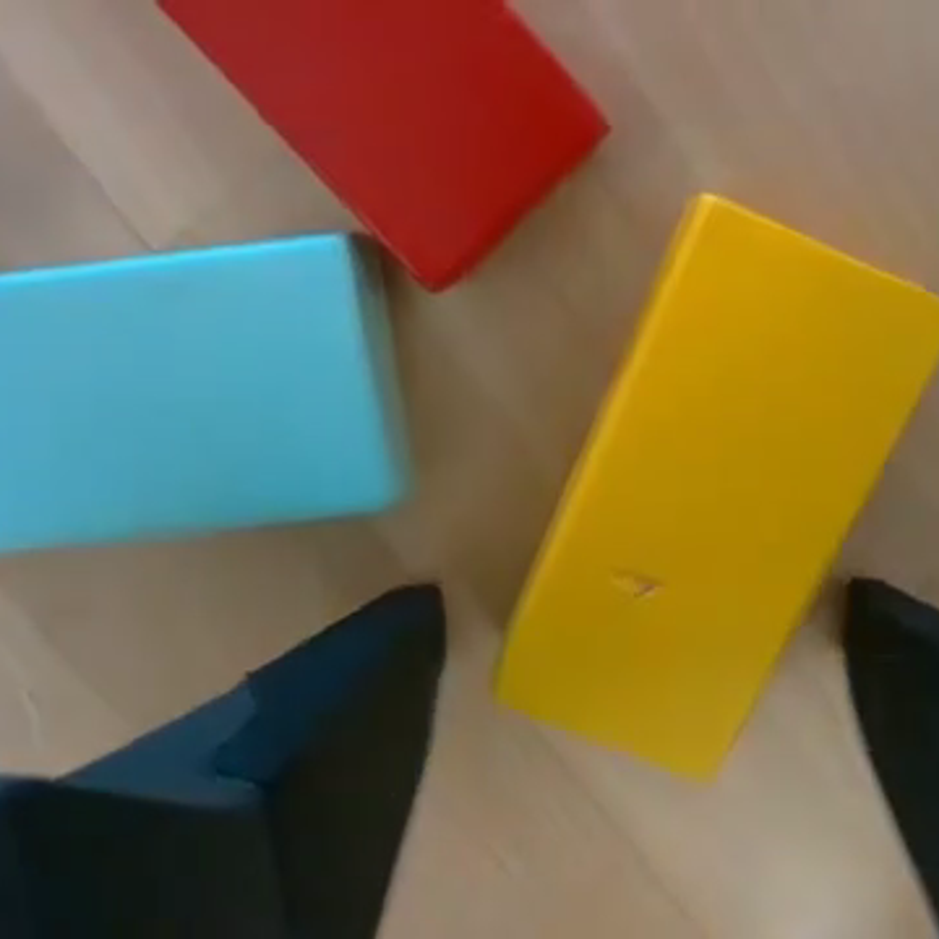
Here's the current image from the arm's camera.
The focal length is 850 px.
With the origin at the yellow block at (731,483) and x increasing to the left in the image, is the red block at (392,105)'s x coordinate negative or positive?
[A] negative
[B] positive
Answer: B
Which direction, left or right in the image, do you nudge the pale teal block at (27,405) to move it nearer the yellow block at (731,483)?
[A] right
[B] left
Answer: A
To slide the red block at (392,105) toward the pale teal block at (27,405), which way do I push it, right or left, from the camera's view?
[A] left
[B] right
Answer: A
